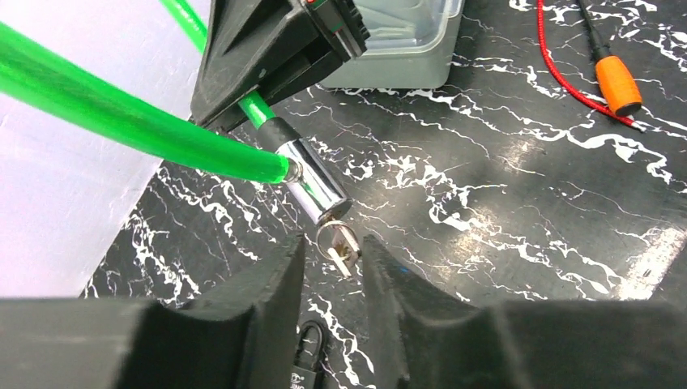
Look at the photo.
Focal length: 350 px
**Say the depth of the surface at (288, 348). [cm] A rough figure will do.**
10 cm

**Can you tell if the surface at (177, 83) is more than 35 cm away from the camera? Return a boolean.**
true

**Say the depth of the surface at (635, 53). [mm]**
370 mm

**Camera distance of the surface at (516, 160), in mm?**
395 mm

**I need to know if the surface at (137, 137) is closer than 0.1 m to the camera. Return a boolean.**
true

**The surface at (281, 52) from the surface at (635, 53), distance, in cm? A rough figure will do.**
41 cm

